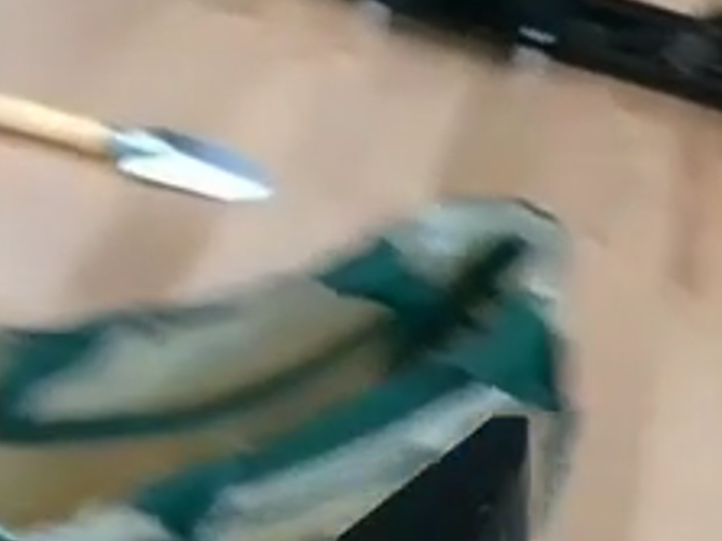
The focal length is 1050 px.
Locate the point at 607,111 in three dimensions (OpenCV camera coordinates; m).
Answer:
(0.163, -0.105, 0.676)

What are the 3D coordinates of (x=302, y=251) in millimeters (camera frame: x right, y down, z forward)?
(-28, -10, 559)

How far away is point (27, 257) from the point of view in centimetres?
53.5

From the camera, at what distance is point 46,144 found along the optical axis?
0.592m

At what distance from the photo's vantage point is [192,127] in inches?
24.22

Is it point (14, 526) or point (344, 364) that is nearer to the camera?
point (14, 526)

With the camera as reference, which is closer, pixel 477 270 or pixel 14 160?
pixel 477 270

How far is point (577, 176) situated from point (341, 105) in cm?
14.9

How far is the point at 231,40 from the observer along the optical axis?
0.677 meters

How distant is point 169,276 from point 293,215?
0.077m

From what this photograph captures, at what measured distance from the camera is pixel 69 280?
1.732 feet

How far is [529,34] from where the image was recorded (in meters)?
0.693

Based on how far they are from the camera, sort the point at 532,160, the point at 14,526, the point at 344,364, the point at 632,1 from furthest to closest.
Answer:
the point at 632,1 → the point at 532,160 → the point at 344,364 → the point at 14,526

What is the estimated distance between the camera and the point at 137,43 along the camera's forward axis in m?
0.662

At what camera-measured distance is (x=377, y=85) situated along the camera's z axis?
2.180ft

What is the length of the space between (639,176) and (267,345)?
0.361m

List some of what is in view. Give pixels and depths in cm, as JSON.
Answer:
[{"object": "wooden-handled trowel", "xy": [98, 140], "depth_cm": 58.6}]

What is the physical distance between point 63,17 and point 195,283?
22.8cm
